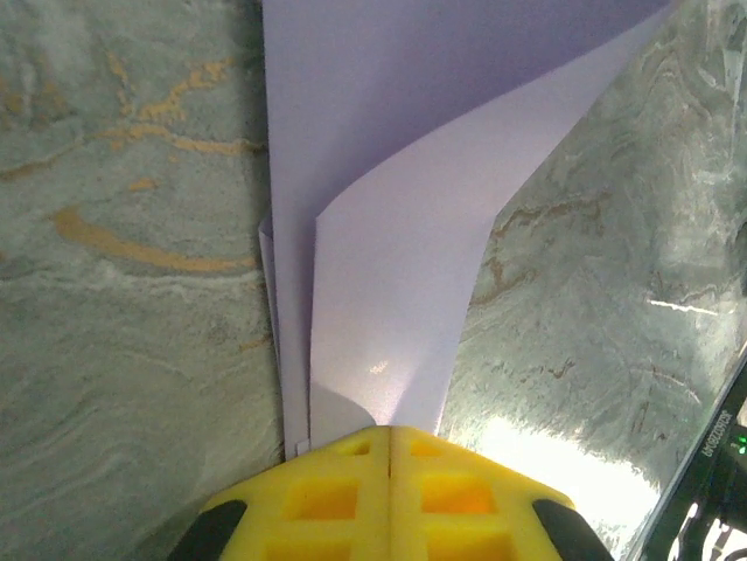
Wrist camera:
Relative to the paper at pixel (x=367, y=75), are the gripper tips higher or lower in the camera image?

lower

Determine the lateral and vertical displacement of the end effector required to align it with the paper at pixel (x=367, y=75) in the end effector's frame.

left by 0.3 centimetres / up by 7.0 centimetres

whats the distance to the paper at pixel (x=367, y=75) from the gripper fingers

~7.1 centimetres

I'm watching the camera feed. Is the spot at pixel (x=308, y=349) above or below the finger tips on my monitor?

above

